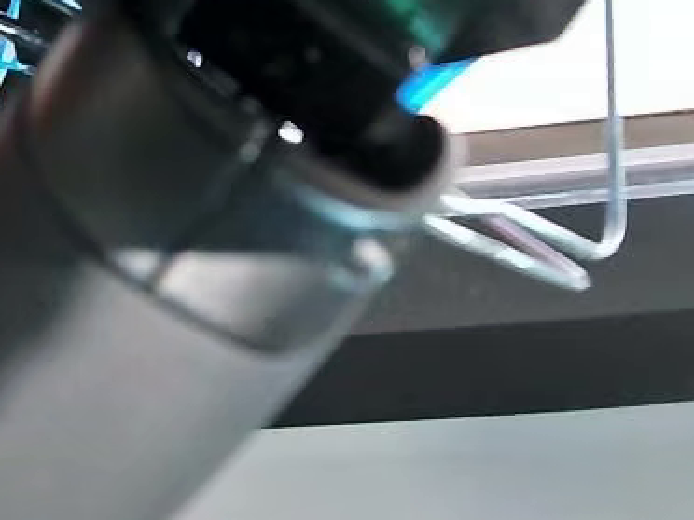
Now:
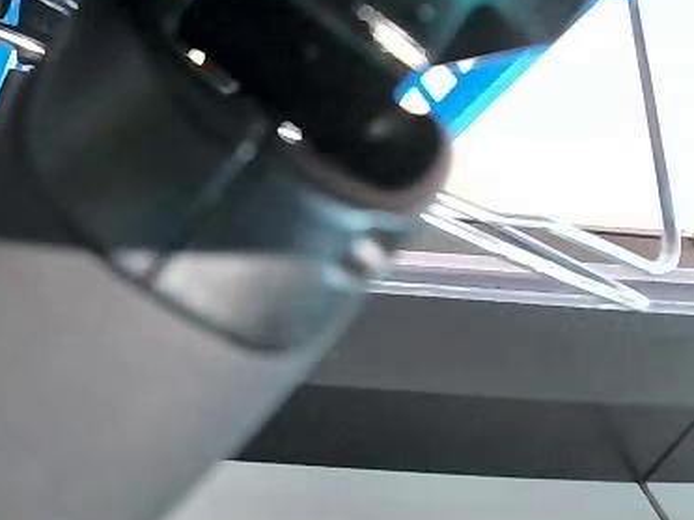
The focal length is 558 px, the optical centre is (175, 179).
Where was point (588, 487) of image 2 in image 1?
out of view
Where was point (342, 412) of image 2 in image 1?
[489, 355]
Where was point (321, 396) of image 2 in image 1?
[463, 339]
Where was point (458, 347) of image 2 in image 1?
[618, 261]
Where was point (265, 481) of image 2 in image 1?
[414, 440]
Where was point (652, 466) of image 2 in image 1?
out of view
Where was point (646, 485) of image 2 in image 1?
out of view
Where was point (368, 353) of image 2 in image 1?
[511, 283]
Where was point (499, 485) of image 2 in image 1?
[685, 413]
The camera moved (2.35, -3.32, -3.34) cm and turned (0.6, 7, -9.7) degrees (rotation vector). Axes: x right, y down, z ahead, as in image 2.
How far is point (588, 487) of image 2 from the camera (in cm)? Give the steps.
Match in image 1: out of view, so can't triangulate
Depth ≈ 65.6 cm
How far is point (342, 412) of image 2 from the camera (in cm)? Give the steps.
Match in image 1: (489, 355)
Lens distortion: small
Corrected for the turn = (489, 355) rotated by (-0.6, -7, 9.7) degrees = (374, 394)
Parallax in x = 374 - 342 = 32 px
Pixels from centre = 374 - 175 = 199 px
Depth = (focal length · move right - pixels from centre · move ahead) / parallax = (558 · 2.35 - 199 · (-3.34)) / 32 = (1311.3 - (-664.66)) / 32 = 1975.96 / 32 = 61.7 cm
